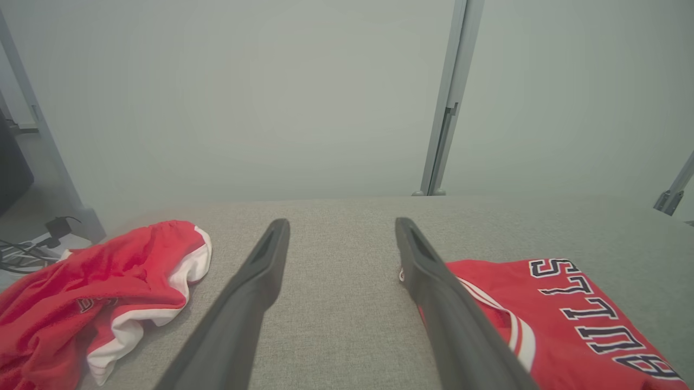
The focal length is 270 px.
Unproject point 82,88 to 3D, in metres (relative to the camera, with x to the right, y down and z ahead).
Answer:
(-0.600, -0.231, 0.580)

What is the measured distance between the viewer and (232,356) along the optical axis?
5.7 centimetres

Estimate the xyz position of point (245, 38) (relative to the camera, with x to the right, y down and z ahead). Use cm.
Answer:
(-22.4, -33.9, 59.1)

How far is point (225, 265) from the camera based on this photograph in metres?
0.325

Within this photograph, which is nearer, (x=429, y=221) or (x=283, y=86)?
(x=429, y=221)

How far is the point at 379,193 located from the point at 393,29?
0.439 meters

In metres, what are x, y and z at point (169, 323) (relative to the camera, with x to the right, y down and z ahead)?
(-0.171, 0.130, 0.255)

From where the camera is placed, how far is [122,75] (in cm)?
58.2

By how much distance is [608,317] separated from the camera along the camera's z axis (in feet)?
0.793

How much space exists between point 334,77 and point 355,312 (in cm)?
55.7

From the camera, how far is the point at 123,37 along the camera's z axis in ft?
1.807

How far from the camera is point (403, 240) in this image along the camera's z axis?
9.5 cm

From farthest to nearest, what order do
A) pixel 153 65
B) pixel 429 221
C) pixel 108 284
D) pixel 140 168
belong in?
pixel 140 168
pixel 153 65
pixel 429 221
pixel 108 284

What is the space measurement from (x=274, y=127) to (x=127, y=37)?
0.359 meters

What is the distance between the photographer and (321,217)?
17.09 inches

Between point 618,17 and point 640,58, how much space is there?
0.156 meters

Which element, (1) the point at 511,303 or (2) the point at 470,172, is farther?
(2) the point at 470,172

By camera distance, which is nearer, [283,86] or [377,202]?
[377,202]

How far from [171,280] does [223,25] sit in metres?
0.550

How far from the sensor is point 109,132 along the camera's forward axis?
633mm

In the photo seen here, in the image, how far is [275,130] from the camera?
2.277ft

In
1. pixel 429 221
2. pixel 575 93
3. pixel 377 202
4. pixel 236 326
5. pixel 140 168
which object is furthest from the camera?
pixel 575 93

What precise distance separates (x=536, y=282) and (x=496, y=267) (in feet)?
0.138
